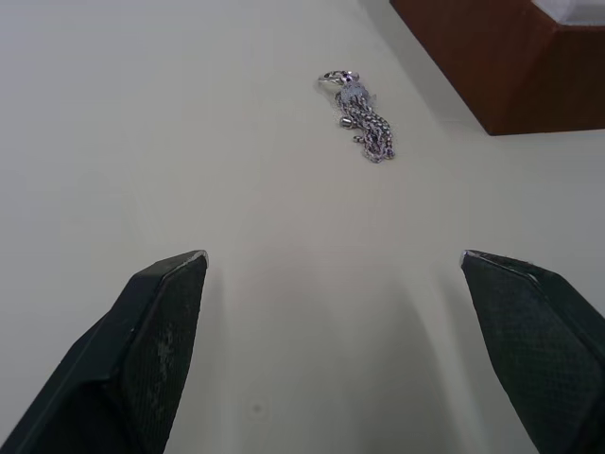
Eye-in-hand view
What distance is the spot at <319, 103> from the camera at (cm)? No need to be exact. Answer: In this image, the depth of the spot at <319, 103> is roughly 18 cm.
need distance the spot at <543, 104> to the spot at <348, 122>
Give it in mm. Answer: Straight-line distance, the spot at <543, 104> to the spot at <348, 122>: 88 mm.
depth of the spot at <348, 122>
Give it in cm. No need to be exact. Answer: The spot at <348, 122> has a depth from the camera of 17 cm.
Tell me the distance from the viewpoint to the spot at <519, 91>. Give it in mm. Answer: The spot at <519, 91> appears at a camera distance of 157 mm.
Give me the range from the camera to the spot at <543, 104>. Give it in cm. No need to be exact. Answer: The depth of the spot at <543, 104> is 17 cm.
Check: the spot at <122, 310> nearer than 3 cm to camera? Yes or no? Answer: no
